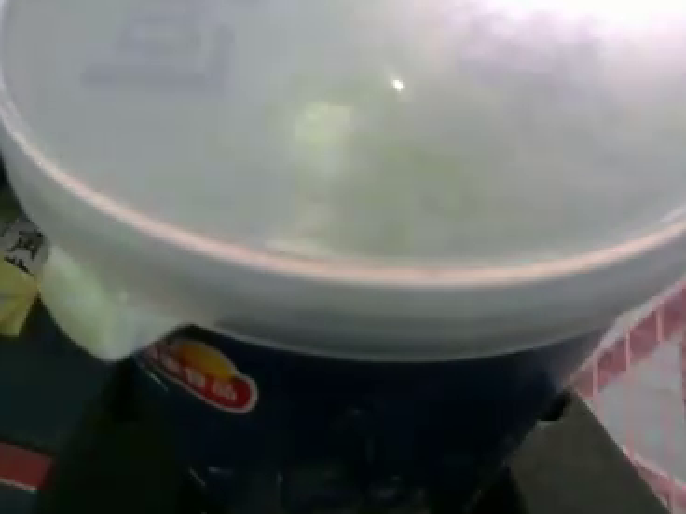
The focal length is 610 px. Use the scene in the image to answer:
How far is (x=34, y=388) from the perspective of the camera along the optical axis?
525mm

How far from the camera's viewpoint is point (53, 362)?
543 millimetres

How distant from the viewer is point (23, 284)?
1.892ft

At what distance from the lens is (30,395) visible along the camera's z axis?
521 mm

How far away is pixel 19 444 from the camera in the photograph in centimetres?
49.1

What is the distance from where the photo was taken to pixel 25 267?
0.592 m

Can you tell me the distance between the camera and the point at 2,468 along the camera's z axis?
499mm
